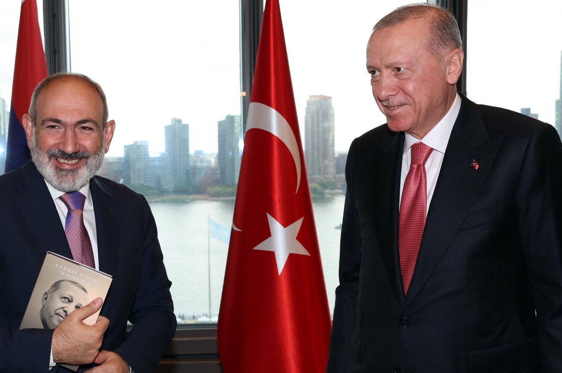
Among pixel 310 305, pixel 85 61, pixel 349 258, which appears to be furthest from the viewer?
pixel 85 61

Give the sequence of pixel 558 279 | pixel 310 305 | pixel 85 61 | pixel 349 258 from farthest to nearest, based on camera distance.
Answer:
pixel 85 61 → pixel 310 305 → pixel 349 258 → pixel 558 279

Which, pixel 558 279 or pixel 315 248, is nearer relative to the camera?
pixel 558 279

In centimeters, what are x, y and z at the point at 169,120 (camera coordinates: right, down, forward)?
(-81, -48, 441)

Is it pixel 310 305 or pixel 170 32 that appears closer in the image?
pixel 310 305

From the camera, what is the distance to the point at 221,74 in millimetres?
4405

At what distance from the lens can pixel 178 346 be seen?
13.6 ft

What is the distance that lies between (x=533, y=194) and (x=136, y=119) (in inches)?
131

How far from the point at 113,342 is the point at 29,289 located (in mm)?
288

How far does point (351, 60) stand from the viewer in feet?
14.7

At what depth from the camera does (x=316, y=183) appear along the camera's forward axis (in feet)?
14.9

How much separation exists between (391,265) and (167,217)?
9.80 ft

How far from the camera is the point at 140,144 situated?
438 centimetres

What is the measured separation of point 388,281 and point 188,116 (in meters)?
3.04

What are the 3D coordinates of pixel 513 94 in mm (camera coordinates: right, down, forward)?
(1677, -660, 4538)

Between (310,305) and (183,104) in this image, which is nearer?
(310,305)

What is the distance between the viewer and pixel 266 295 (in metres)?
3.18

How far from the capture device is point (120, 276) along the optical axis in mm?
1699

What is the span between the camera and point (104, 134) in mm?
1808

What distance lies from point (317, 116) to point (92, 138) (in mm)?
2876

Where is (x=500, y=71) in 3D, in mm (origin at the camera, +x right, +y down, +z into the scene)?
(1574, -825, 4514)

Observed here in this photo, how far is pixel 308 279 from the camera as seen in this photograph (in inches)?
128

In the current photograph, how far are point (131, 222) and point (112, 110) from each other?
2696mm
